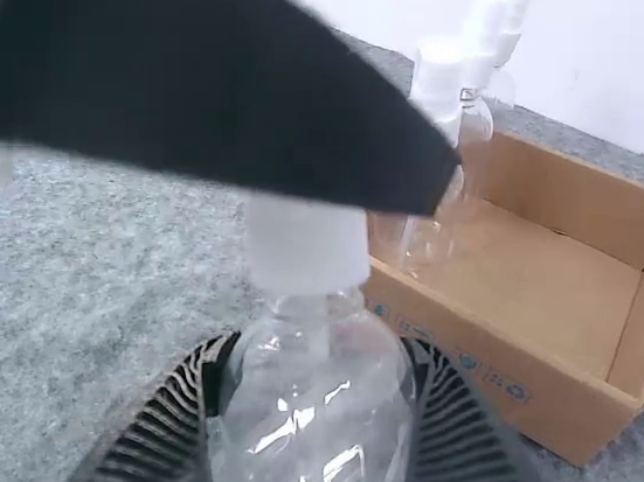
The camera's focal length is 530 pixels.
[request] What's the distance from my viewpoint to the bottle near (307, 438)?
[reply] 11 cm
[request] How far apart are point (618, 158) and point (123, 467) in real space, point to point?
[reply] 44 cm
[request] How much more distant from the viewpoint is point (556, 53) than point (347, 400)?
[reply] 32 cm
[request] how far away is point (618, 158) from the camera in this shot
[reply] 42 cm
